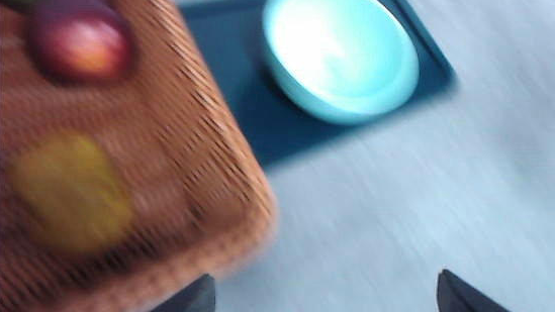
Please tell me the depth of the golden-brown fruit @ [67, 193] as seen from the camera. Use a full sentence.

The range from the camera to the golden-brown fruit @ [67, 193] is 244 mm.

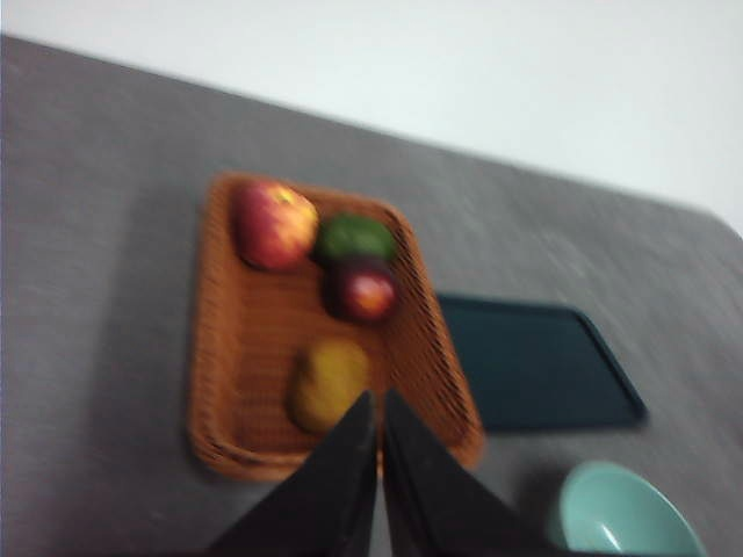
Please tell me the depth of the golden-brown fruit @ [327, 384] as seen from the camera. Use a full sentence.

The range from the camera to the golden-brown fruit @ [327, 384] is 361 mm.

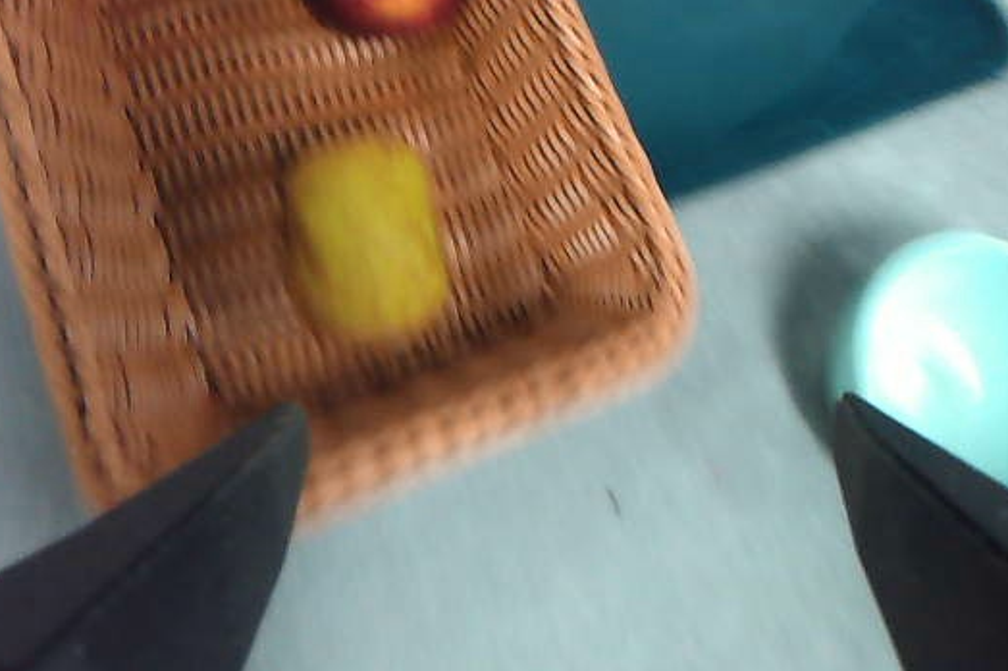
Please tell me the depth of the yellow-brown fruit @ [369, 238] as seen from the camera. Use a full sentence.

The range from the camera to the yellow-brown fruit @ [369, 238] is 286 mm.

